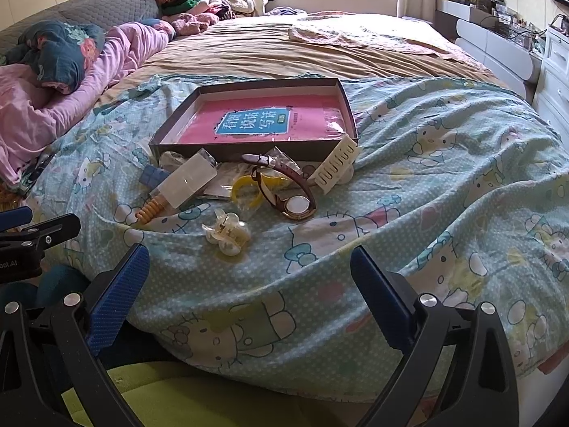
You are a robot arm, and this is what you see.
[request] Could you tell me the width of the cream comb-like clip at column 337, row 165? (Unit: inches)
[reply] Around 1.2 in
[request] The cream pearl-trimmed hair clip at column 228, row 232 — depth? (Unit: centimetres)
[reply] Around 23.7 cm
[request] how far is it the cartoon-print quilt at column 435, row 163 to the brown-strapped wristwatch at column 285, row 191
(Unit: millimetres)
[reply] Around 223 mm
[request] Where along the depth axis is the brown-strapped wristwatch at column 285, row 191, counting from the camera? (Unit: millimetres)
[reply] Around 299 mm
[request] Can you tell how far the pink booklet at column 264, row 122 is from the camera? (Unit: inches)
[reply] Around 16.4 in
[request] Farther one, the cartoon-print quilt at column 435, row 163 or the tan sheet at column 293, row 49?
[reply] The tan sheet
